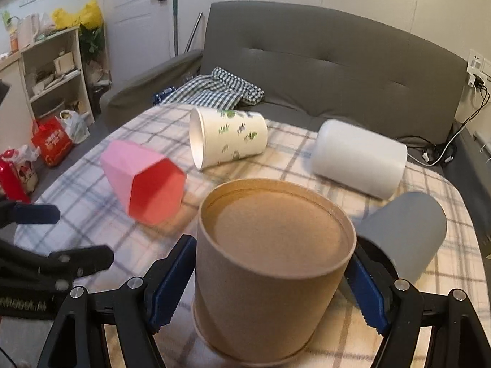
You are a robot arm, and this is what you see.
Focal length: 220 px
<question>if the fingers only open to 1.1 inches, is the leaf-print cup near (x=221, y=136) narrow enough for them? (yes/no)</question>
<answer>no</answer>
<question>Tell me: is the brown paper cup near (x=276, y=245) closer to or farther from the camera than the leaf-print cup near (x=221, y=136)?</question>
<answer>closer</answer>
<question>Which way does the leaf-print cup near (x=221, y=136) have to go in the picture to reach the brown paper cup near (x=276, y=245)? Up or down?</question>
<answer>down</answer>
